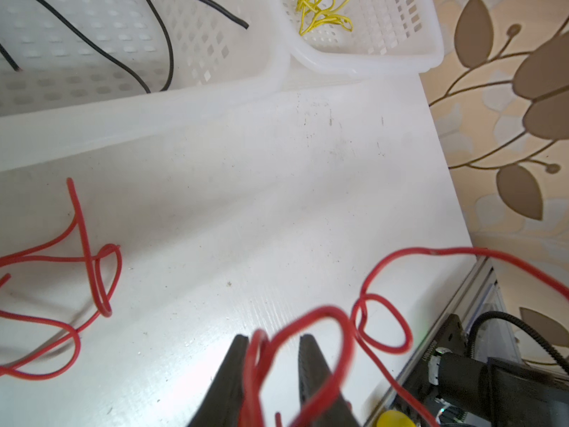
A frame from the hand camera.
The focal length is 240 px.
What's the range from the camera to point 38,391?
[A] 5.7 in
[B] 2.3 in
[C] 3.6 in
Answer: [A] 5.7 in
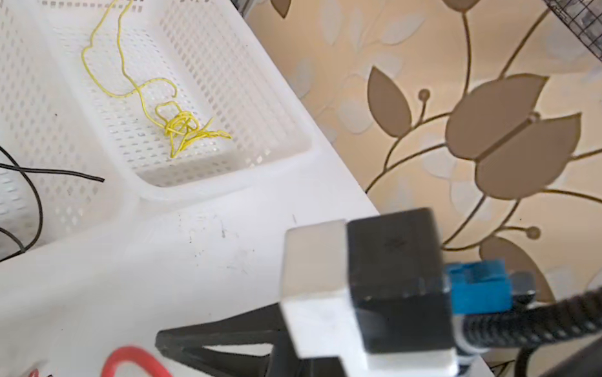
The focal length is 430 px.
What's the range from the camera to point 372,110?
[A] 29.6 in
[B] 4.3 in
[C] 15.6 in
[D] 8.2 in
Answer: [A] 29.6 in
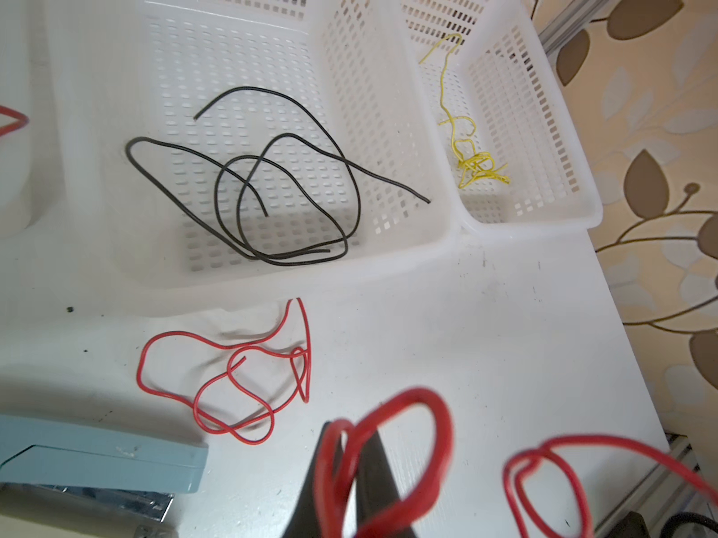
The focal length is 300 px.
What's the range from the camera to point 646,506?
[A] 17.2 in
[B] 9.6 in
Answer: [A] 17.2 in
